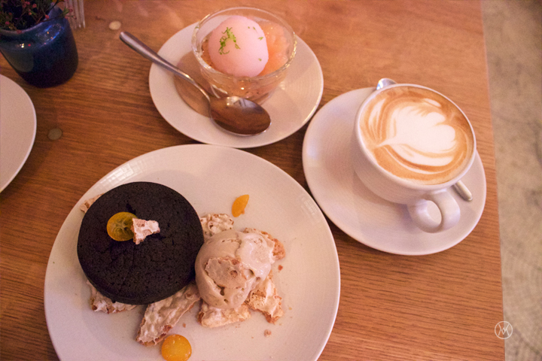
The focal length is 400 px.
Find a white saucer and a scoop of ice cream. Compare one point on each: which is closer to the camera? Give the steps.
White saucer: at (361, 201), depth ≈ 34.9 cm
Scoop of ice cream: at (232, 267), depth ≈ 28.4 cm
Depths: 28.4 < 34.9
Answer: scoop of ice cream
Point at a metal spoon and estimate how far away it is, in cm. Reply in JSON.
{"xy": [219, 107], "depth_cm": 37.0}
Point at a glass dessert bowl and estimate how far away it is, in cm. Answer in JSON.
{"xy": [244, 52], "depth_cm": 36.4}
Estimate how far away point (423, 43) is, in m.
0.467
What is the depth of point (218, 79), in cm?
36.9
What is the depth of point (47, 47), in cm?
34.9
